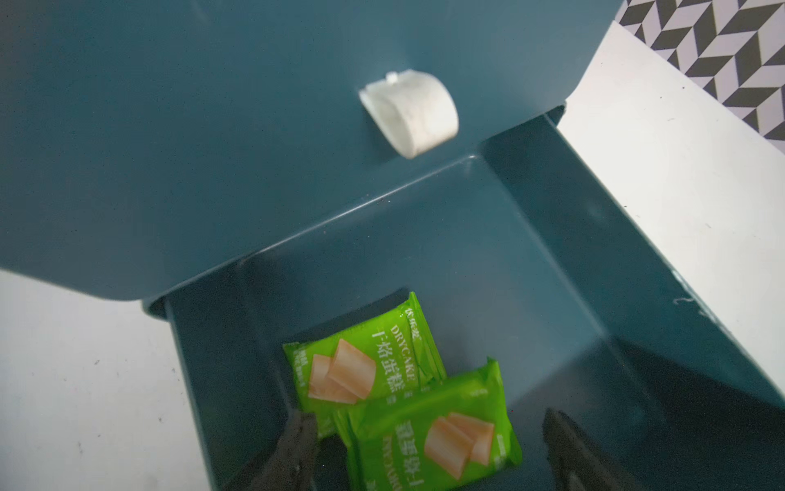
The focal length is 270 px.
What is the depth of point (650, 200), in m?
0.217
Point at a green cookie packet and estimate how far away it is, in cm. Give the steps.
Location: (374, 360)
Endpoints: (297, 393), (432, 338)
Span in pixels = √((432 - 297)² + (393 - 338)²) = 146 px
Actual span ≈ 7.9 cm
Depth = focal length · actual span / span in pixels = 270 · 7.9 / 146 = 14.6 cm
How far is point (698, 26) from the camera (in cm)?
29.9
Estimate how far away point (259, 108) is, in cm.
6.1
